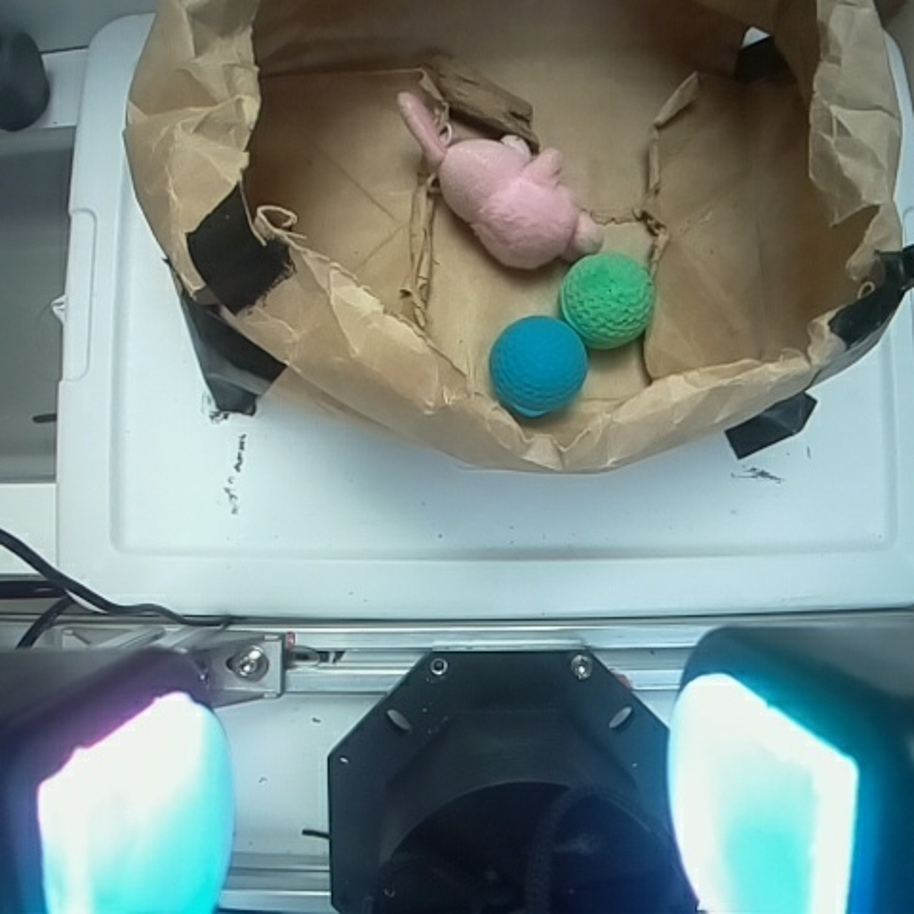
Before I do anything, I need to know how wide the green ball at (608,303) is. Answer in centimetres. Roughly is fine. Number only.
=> 4
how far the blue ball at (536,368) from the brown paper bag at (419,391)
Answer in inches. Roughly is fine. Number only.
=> 4
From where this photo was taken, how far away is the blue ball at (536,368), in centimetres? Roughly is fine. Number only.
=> 25
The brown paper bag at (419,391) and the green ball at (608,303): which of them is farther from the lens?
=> green ball
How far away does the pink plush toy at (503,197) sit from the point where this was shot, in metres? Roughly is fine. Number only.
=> 0.25
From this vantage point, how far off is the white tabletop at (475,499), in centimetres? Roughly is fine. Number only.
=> 28
